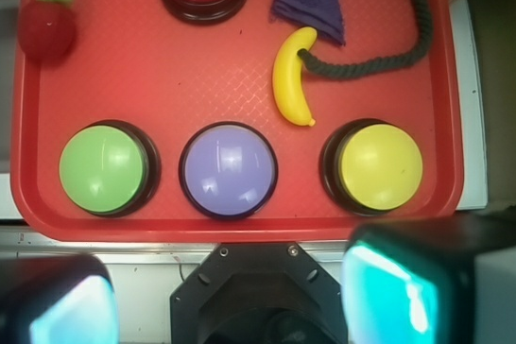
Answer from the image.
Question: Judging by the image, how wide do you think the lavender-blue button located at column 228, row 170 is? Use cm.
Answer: Approximately 7.9 cm.

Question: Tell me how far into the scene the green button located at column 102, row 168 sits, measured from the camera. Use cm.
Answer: It's 24.5 cm away.

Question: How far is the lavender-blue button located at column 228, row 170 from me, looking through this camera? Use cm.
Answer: Depth: 24.8 cm.

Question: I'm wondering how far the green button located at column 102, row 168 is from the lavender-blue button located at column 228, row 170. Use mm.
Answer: ~100 mm

